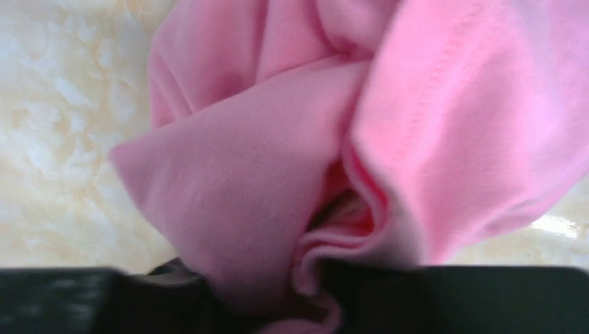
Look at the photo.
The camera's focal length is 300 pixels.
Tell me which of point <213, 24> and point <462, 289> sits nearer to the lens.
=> Point <462, 289>
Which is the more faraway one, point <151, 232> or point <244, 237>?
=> Point <151, 232>
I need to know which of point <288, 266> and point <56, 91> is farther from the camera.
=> Point <56, 91>
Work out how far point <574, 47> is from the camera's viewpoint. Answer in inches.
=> 4 in
